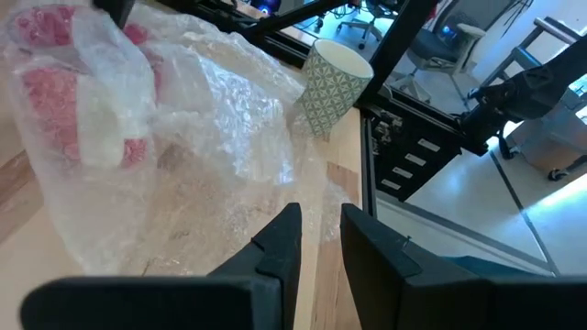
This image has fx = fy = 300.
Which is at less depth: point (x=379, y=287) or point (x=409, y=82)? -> Point (x=379, y=287)
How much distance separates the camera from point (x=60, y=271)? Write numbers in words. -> Twenty centimetres
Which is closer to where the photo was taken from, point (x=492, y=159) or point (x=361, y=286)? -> Point (x=361, y=286)
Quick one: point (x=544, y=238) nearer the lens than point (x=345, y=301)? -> No
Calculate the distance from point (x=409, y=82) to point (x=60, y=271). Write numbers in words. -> Two hundred ninety-four centimetres
